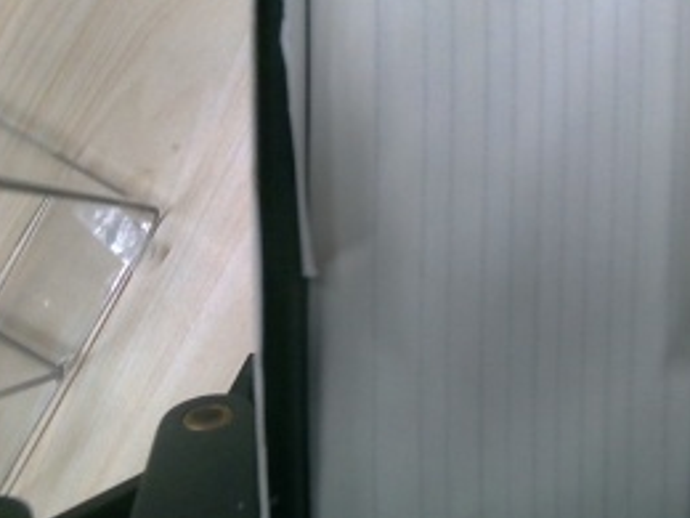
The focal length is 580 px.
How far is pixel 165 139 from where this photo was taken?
0.254 metres

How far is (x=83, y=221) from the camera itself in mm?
256

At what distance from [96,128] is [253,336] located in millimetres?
109

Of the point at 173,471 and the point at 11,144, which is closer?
the point at 173,471

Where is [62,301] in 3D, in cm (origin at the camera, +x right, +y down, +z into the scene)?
(-12.0, 1.8, 25.7)

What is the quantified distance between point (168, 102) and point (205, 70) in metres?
0.021

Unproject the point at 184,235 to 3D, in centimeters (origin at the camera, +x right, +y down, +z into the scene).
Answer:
(-6.8, -1.0, 25.4)

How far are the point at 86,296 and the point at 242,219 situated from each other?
0.075 meters

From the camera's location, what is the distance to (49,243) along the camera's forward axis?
0.257 metres

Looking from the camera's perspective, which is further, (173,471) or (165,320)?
(165,320)

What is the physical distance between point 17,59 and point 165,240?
9.6 cm

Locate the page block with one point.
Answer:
(524, 282)

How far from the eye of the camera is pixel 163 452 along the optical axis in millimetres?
75

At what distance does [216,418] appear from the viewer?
0.082m

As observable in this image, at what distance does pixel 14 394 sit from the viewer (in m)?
0.259

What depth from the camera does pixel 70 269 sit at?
25.7cm

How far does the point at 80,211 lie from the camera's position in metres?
0.256
